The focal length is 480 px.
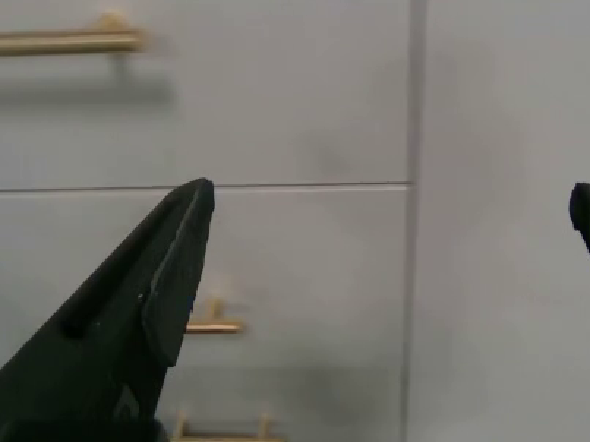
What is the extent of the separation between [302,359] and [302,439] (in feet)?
0.613

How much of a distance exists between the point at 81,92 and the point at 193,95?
0.179 ft

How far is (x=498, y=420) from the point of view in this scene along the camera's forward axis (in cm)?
48.9

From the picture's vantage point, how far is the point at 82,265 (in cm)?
34.6

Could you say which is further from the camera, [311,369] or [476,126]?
[311,369]

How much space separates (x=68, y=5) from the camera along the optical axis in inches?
8.47

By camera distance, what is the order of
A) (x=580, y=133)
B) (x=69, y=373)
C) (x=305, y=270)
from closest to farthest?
1. (x=69, y=373)
2. (x=580, y=133)
3. (x=305, y=270)

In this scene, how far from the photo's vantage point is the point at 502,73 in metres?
0.210

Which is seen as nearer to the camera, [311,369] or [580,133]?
[580,133]

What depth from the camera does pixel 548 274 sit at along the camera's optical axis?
31.1 cm

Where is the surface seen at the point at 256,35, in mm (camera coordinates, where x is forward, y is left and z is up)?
(213, 16, 82)

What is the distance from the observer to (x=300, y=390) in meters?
0.459

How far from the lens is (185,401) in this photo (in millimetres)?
500

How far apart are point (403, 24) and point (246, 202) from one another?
13.6 cm

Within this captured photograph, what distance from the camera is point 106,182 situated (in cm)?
28.7

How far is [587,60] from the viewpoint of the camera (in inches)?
7.87

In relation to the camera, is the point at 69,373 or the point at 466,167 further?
the point at 466,167

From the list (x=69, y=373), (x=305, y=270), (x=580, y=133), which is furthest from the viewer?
(x=305, y=270)

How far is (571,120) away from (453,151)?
6.1 centimetres

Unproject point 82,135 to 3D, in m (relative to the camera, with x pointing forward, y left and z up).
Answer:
(0.265, 0.109, 0.045)

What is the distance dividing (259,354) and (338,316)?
0.089 metres

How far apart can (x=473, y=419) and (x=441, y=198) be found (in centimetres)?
32.8

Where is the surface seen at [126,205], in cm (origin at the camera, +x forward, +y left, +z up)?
(29.9, 9.8, 0.9)
